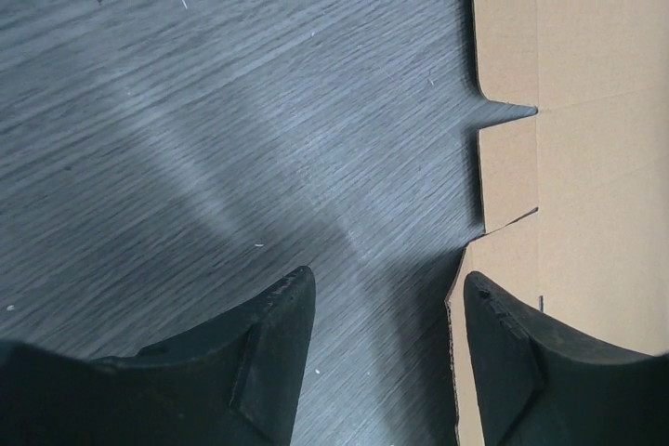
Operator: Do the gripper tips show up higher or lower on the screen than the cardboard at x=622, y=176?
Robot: lower
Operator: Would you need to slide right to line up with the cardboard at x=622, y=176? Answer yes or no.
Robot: yes
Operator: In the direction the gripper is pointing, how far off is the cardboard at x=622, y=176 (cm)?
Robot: approximately 14.3 centimeters
